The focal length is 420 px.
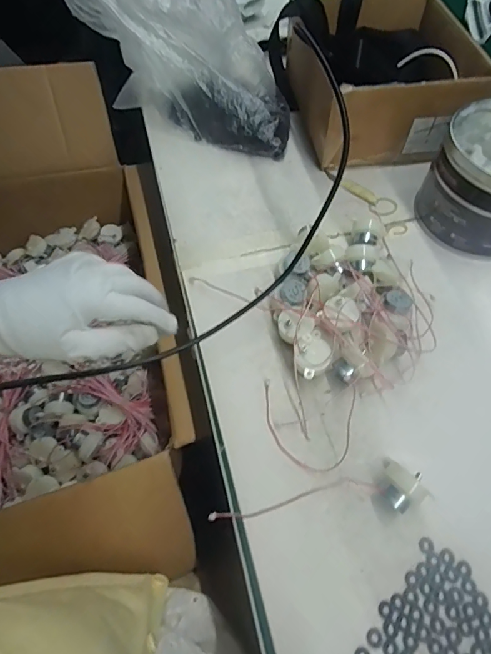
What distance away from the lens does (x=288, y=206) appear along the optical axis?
0.468 metres

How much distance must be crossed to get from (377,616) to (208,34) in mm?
582

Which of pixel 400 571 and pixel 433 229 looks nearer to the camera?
pixel 400 571

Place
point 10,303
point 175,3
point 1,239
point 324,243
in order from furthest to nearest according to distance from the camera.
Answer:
point 1,239, point 175,3, point 324,243, point 10,303

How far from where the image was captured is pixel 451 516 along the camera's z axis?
314 millimetres

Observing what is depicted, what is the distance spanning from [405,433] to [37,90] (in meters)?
0.611

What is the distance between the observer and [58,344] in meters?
0.320

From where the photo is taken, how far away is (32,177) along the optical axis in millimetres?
608

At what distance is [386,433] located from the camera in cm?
34.8

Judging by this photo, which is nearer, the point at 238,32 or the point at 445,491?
the point at 445,491

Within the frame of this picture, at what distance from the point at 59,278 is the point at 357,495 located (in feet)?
0.926

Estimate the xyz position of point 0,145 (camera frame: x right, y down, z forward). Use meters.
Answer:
(-0.331, -0.247, 0.578)

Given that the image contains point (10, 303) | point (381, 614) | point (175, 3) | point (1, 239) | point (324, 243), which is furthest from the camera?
point (1, 239)

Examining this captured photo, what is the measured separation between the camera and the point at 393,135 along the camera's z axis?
45.9cm

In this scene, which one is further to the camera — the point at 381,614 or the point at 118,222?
the point at 118,222

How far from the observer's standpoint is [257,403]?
0.358 metres

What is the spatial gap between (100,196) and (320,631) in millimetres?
602

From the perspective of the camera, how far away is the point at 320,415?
35.3 cm

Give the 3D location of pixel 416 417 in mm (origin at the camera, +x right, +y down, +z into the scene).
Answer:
(146, 77, 354)

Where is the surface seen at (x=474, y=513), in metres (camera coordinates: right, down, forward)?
(0.173, 0.140, 0.315)

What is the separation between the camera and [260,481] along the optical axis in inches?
12.92

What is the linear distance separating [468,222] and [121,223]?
512 mm

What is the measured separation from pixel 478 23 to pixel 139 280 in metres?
0.677
